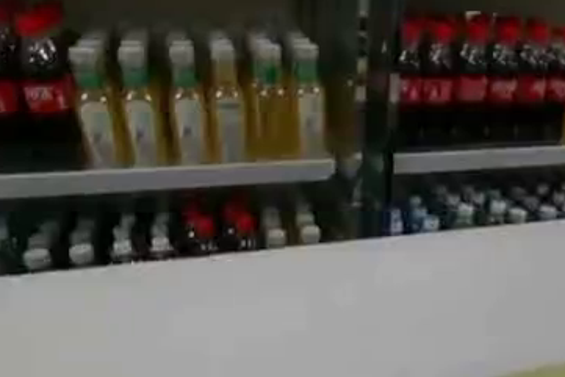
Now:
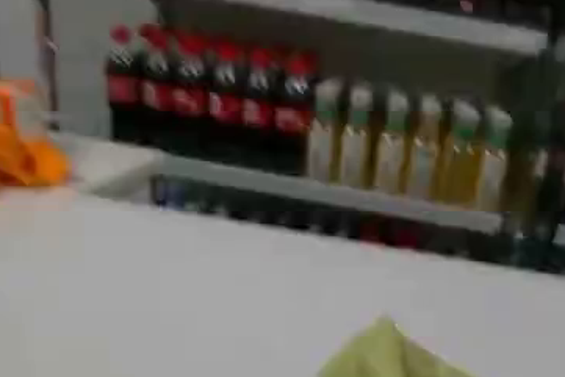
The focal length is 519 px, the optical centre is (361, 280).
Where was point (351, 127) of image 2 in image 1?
[132, 93]
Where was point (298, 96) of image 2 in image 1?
[45, 65]
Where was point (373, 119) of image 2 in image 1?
[155, 78]
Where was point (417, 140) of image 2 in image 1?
[215, 92]
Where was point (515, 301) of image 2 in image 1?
[372, 288]
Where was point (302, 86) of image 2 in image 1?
[49, 51]
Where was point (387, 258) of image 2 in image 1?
[204, 274]
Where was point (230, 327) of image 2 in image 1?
out of view
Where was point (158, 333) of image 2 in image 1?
out of view
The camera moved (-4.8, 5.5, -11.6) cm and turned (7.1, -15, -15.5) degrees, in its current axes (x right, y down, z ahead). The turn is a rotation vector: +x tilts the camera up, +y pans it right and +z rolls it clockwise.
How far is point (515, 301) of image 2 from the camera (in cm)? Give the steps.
Same point in image 1: (372, 288)
Lens distortion: small
Without the rotation = (372, 288) rotated by (-7.1, 15, 15.5) degrees = (499, 376)
Parallax in y = 376 - 301 = 75 px
Pixels from centre = 376 - 280 = 96 px
Depth = (focal length * move down - pixels from centre * move ahead) / parallax = (519 * 5.5 - 96 * (-11.6)) / 75 = (2854.5 - (-1113.6)) / 75 = 3968.1 / 75 = 52.9 cm
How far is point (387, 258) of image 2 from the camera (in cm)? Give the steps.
Same point in image 1: (204, 274)
Lens distortion: small
Without the rotation = (204, 274) rotated by (-7.1, 15, 15.5) degrees = (341, 315)
Parallax in y = 315 - 258 = 57 px
Pixels from centre = 315 - 280 = 35 px
Depth = (focal length * move down - pixels from centre * move ahead) / parallax = (519 * 5.5 - 35 * (-11.6)) / 57 = (2854.5 - (-406)) / 57 = 3260.5 / 57 = 57.2 cm
